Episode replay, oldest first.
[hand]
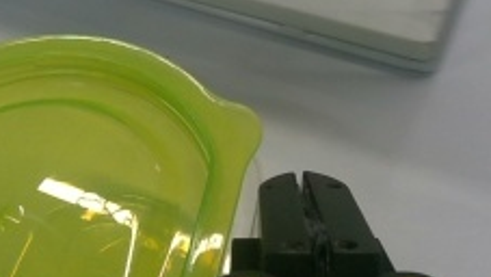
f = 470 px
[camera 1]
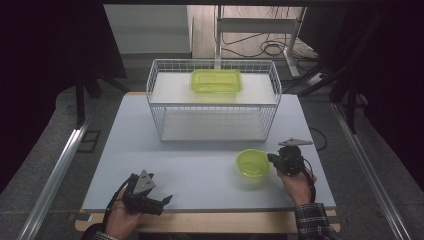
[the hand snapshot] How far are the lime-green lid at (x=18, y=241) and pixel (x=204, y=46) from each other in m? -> 0.109 m or so.
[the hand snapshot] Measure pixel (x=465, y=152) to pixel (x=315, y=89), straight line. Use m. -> Somewhere around 0.062 m.
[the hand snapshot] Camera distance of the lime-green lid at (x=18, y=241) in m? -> Estimated at 0.168 m.
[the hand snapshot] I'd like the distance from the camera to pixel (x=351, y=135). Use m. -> About 0.178 m from the camera.
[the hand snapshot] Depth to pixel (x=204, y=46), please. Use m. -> It's about 0.212 m away.
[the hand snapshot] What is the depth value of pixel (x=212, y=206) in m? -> Looks like 0.167 m.
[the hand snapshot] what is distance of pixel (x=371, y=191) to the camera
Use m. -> Estimated at 0.165 m.
